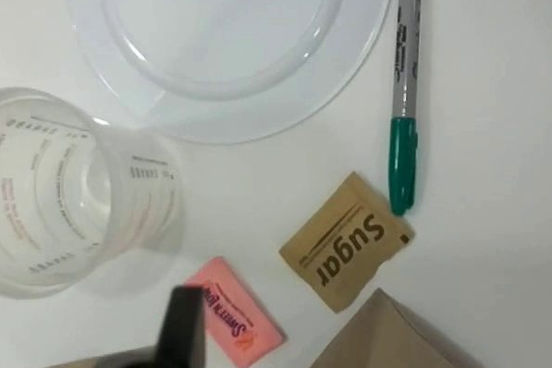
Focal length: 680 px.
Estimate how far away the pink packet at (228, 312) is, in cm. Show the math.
Real size ~ 6.1 cm
Opposite edges: (197, 272), (262, 355)
Size in pixels = sqrt((262 - 197)**2 + (355 - 272)**2) = 105 px
Depth = focal length * real size / size in pixels = 680 * 6.1 / 105 = 39.5 cm
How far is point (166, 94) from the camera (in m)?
0.390
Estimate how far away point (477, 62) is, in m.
0.347
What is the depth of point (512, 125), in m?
0.346
